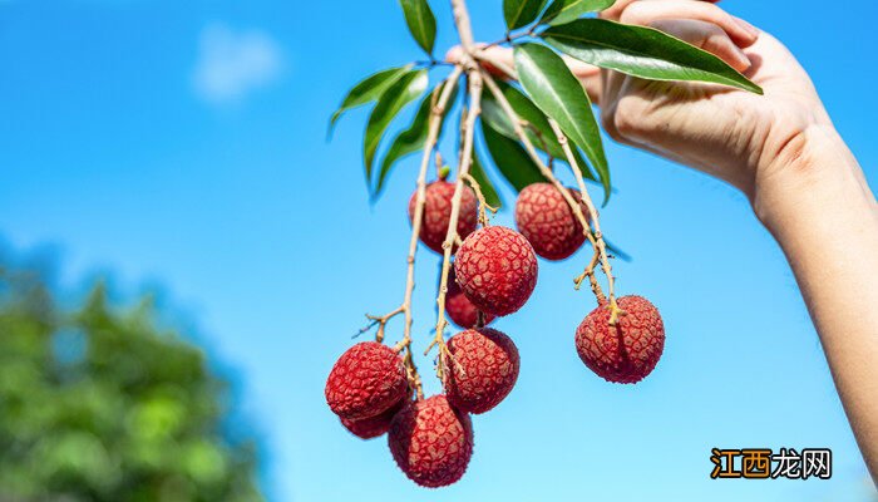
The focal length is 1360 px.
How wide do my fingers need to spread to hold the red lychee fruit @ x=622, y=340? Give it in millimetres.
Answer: Probably around 31 mm.
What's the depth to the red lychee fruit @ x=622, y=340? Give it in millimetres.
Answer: Its depth is about 480 mm.
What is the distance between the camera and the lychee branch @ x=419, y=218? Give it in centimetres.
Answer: About 51.0 cm.
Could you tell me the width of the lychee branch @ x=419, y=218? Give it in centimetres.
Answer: My estimate is 0.4 cm.
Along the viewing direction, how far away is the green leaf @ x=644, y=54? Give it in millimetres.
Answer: 532 mm, roughly.
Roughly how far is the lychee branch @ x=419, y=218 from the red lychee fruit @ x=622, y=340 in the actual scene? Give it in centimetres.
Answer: 9.0 cm
